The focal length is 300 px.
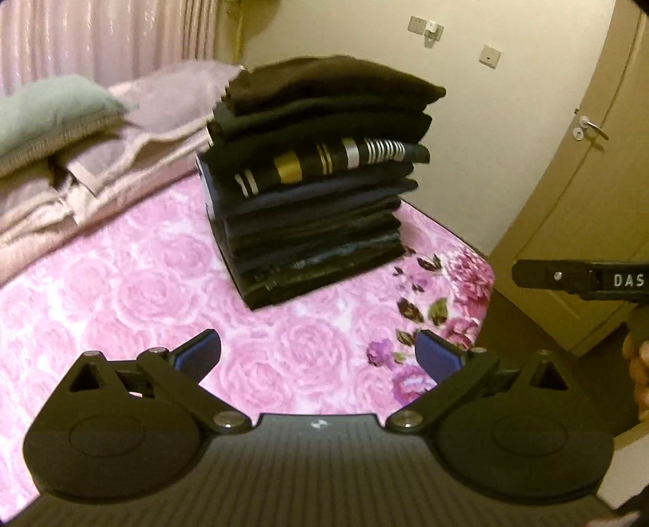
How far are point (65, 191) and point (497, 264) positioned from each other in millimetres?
1740

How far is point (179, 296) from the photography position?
1.659 feet

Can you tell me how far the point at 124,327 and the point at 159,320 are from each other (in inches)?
2.61

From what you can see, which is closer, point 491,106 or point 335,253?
point 335,253

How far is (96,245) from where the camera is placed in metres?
0.52

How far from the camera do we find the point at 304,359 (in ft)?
1.53

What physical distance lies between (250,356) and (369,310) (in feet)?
0.77

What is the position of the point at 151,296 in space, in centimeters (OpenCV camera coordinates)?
(-30.3, 6.4, 49.2)

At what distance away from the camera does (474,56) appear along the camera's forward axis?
1.03 metres

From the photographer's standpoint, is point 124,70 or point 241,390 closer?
point 241,390

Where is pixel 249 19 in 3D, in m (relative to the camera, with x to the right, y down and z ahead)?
(-0.469, -1.627, 1.539)

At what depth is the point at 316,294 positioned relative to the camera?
0.56m

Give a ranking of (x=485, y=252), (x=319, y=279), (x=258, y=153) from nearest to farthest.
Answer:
(x=258, y=153), (x=319, y=279), (x=485, y=252)

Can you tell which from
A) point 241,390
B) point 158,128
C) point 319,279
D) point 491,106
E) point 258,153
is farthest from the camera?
point 491,106

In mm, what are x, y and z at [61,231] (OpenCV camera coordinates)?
(-510, -58, 441)

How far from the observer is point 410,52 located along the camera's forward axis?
1.22 metres

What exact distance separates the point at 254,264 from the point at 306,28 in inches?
67.47

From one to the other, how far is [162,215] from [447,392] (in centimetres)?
68.2

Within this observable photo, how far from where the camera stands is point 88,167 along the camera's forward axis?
47.8 cm

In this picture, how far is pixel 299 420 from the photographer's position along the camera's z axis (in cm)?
6.0

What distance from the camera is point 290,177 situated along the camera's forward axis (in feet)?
1.18

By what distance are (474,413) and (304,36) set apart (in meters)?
2.00
